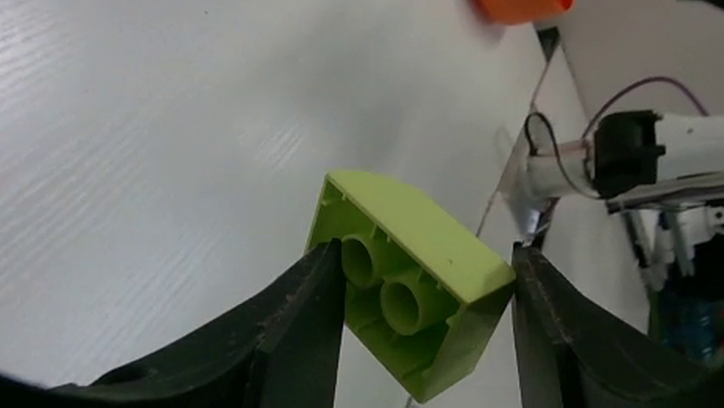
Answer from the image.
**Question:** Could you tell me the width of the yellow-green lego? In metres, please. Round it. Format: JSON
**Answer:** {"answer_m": 0.03}

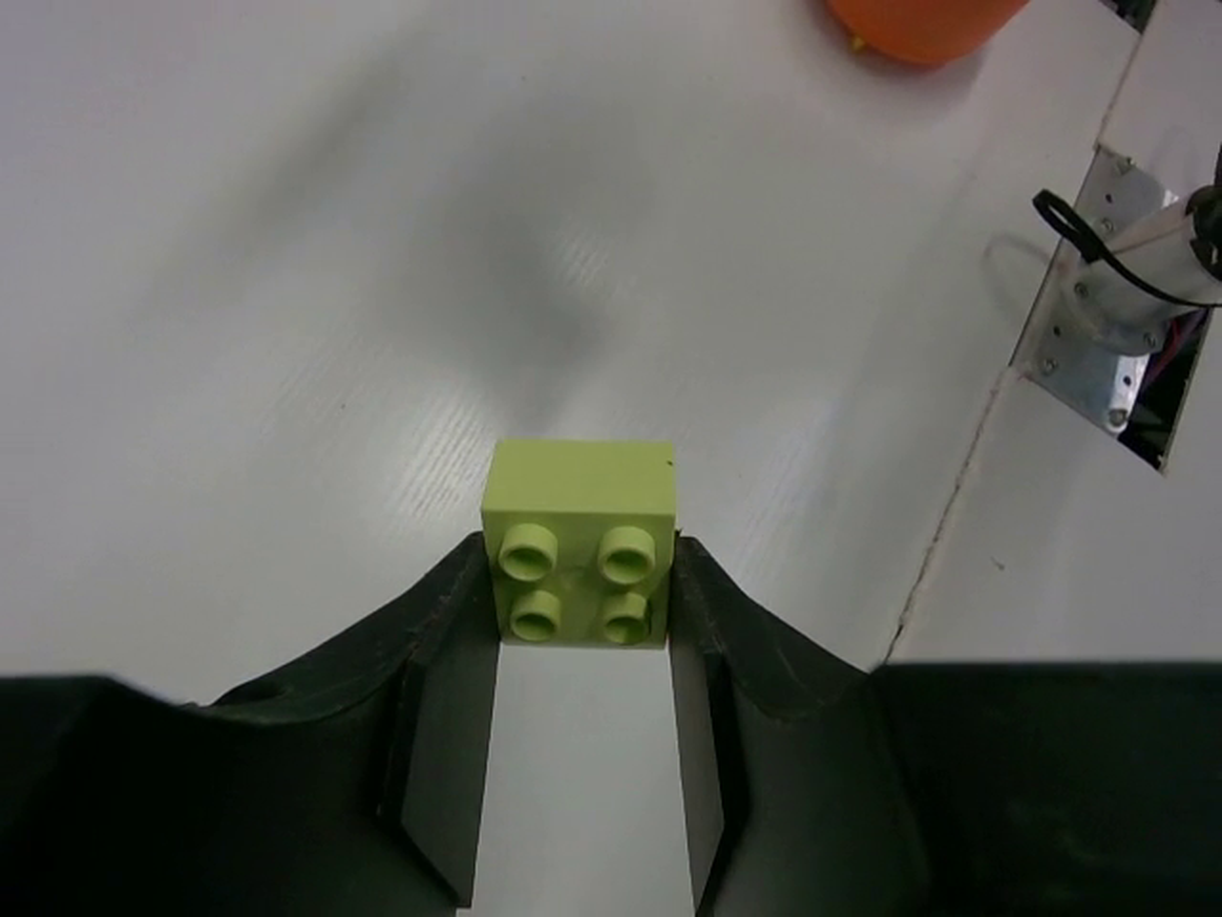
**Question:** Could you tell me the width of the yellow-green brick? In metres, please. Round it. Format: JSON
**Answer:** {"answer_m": 0.03}

